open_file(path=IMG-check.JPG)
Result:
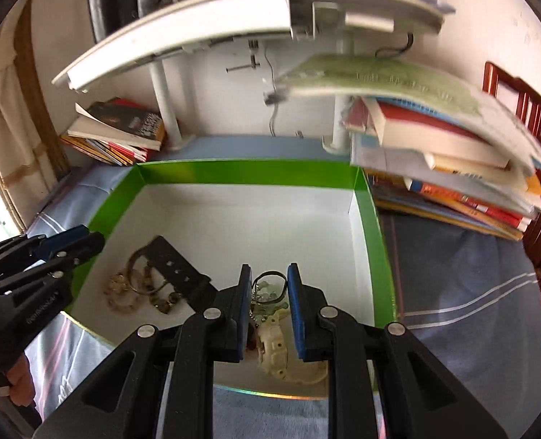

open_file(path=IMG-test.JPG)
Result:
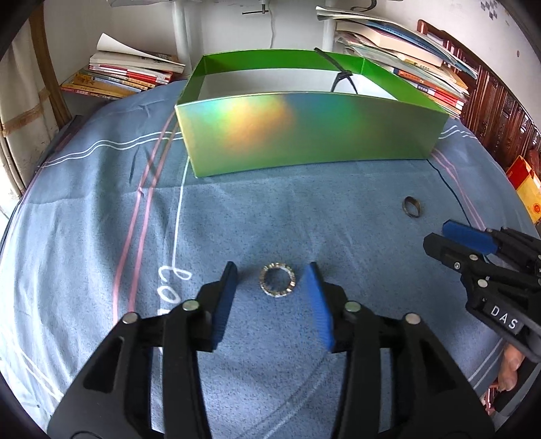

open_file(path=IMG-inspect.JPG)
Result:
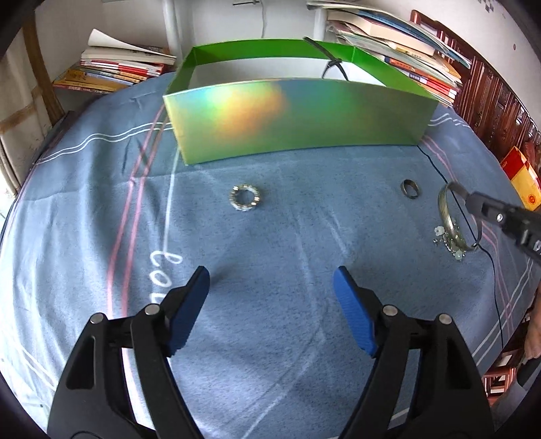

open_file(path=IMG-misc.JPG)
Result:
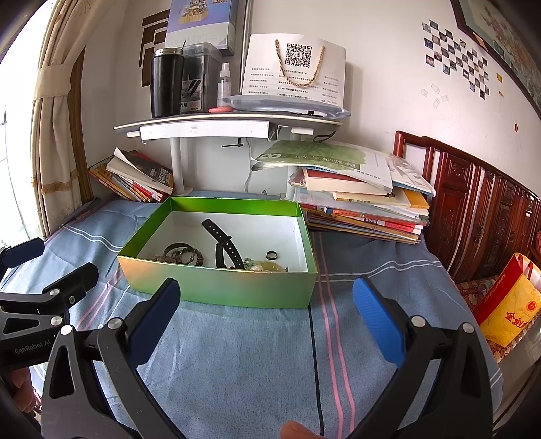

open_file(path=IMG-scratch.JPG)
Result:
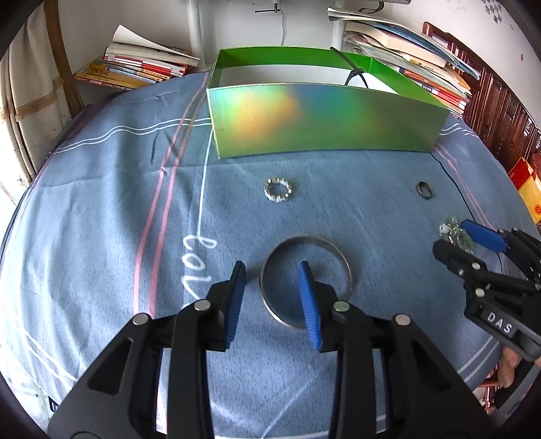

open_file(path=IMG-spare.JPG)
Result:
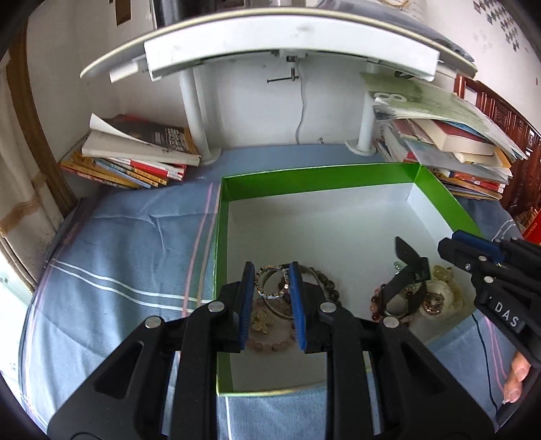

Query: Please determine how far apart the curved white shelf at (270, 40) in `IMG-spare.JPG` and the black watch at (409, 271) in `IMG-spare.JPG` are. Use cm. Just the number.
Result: 19.5
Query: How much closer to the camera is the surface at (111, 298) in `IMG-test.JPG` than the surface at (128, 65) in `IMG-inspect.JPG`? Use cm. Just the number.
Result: 16.0
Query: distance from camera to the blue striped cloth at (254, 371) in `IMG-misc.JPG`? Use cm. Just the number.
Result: 18.6
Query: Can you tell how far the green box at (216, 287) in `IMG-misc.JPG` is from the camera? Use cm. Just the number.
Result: 24.7
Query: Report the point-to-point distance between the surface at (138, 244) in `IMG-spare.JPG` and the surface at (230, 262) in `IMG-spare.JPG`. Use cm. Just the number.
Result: 15.1
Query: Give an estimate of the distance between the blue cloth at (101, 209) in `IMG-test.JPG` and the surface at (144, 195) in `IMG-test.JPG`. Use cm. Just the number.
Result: 5.0
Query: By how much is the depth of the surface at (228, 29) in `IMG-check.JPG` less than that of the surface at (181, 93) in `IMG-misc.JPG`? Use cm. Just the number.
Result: 25.0
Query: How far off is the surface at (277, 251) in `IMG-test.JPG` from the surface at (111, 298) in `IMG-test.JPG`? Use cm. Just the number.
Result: 12.7
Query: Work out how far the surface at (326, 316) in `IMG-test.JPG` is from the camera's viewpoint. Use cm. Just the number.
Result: 7.4
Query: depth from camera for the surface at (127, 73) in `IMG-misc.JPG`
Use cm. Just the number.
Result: 46.6
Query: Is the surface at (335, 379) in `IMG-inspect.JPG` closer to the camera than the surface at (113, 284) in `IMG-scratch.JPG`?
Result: yes
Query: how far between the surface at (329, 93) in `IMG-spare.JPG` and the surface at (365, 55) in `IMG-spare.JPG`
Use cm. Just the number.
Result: 31.1
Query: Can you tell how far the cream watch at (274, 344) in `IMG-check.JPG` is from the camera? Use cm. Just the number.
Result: 12.6
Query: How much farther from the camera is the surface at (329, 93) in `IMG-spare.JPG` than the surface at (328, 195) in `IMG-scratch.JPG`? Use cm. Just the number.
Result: 21.7
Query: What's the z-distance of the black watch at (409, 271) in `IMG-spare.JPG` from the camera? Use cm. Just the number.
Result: 12.8
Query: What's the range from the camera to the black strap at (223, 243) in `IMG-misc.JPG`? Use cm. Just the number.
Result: 27.5
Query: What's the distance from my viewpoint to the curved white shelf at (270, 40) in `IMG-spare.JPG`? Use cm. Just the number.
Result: 10.6
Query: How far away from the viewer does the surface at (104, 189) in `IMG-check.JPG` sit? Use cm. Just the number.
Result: 34.1
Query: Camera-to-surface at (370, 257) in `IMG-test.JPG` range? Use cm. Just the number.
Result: 13.3
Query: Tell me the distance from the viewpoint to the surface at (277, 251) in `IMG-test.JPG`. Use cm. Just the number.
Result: 13.7
